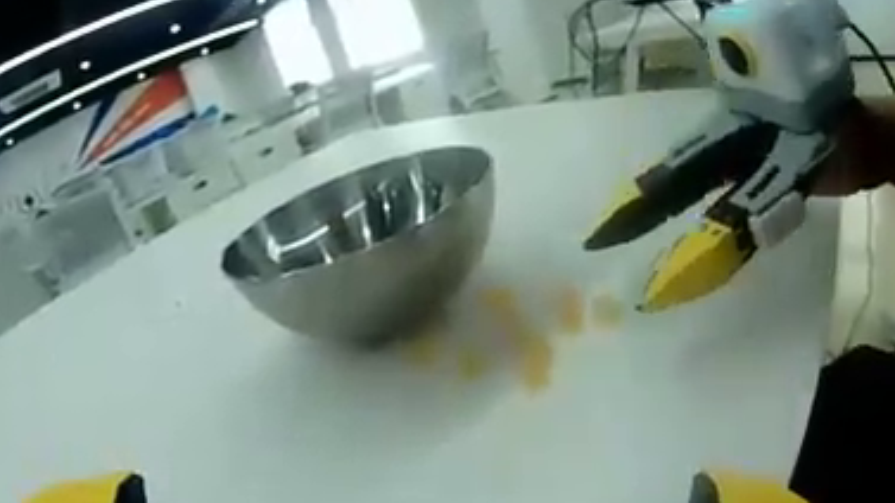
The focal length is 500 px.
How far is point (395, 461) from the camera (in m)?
0.226
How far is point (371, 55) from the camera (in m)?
5.038
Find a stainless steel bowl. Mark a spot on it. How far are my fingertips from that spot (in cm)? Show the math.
Where the fingertips would meet: at (409, 436), depth ≈ 12.4 cm
Stainless steel bowl: at (371, 250), depth ≈ 24.5 cm
Forward = object depth - fingertip depth = 24.5 - 12.4 = 12.1 cm
Right of the fingertips ≈ -2.1 cm
Down from the fingertips ≈ -4.7 cm
Straight-line distance = sqrt(forward^2 + right^2 + down^2) = sqrt(12.1^2 + (-2.1)^2 + (-4.7)^2) = 13.1 cm
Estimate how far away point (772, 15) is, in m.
0.185
